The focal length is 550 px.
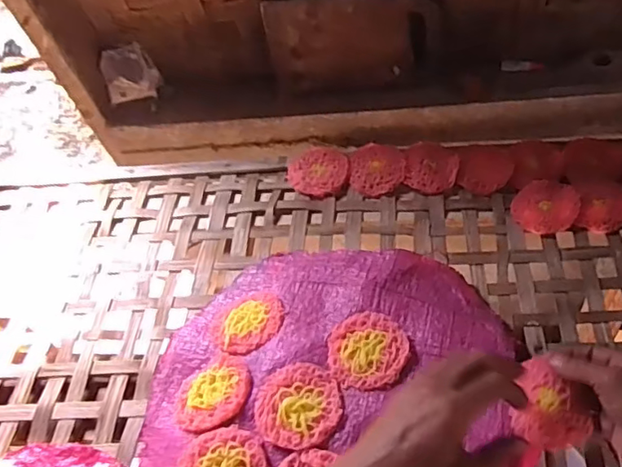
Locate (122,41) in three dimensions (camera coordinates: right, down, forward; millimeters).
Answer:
(-294, -308, 1031)

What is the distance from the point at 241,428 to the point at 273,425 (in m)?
0.029

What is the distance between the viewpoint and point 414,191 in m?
0.698

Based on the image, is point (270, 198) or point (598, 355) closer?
point (598, 355)

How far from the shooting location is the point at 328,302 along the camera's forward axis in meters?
0.580

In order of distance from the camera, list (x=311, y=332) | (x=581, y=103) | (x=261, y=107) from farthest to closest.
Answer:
(x=261, y=107)
(x=581, y=103)
(x=311, y=332)

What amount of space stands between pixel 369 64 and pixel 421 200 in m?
0.365

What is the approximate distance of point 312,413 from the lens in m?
0.500

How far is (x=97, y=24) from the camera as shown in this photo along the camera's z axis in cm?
99.8

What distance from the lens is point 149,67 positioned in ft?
3.449

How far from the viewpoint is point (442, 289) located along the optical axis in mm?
567

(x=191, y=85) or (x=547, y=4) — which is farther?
(x=191, y=85)

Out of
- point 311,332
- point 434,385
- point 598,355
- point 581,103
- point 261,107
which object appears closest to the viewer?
point 434,385

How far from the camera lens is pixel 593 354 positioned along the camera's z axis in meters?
0.442

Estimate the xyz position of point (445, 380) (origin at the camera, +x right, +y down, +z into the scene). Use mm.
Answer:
(97, 105, 375)

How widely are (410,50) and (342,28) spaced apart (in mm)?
115

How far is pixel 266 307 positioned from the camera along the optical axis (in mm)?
593

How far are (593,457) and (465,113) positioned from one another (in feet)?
2.096

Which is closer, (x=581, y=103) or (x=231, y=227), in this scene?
(x=231, y=227)

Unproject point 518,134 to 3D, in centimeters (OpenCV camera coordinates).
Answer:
(35.9, -16.7, 91.8)

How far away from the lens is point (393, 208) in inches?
27.23

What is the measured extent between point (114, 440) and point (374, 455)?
32.0 centimetres

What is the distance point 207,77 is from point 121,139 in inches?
7.23
